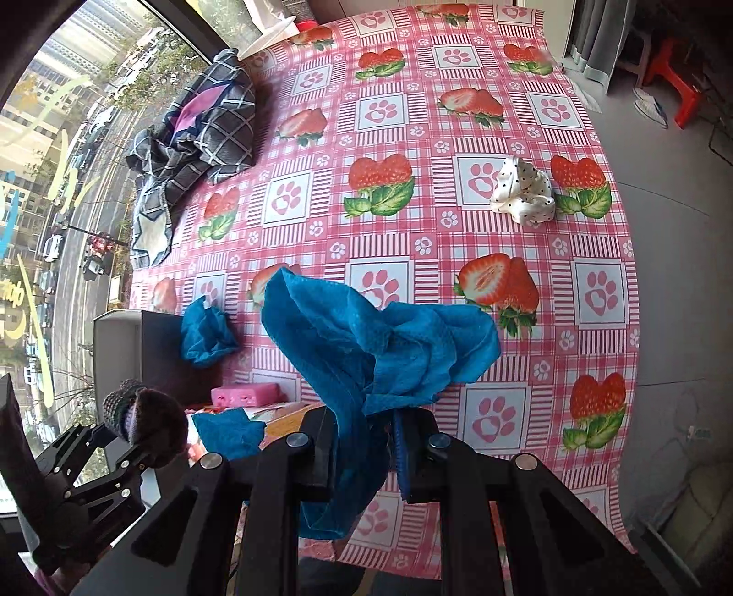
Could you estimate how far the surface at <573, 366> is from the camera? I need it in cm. 22.9 centimetres
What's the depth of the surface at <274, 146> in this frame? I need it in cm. 35.4 centimetres
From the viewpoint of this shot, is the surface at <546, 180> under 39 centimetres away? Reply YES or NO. YES
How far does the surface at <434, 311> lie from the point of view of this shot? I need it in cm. 9.1 centimetres
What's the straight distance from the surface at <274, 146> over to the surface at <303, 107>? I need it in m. 0.083 metres
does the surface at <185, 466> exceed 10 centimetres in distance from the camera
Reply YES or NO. YES
